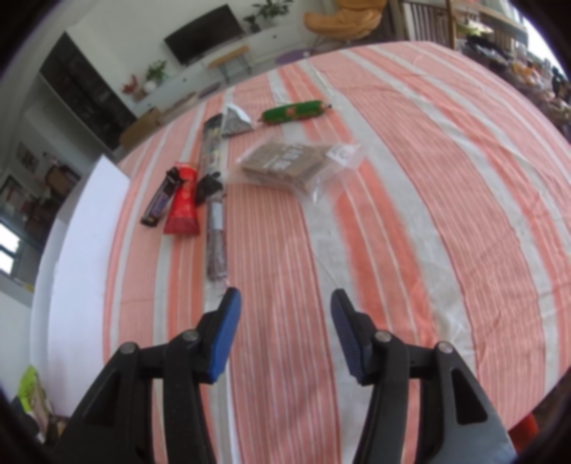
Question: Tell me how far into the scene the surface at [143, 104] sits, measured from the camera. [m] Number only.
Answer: 2.158

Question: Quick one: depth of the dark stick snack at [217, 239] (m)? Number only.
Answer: 0.213

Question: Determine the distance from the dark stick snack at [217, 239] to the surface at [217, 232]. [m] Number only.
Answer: 0.014

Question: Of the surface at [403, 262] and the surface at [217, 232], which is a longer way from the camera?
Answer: surface at [217, 232]

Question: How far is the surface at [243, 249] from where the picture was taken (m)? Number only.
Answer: 0.204

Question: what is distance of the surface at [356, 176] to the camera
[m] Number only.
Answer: 0.197

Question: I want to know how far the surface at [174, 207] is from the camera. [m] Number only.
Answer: 0.236

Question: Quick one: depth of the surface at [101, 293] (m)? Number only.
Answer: 0.266

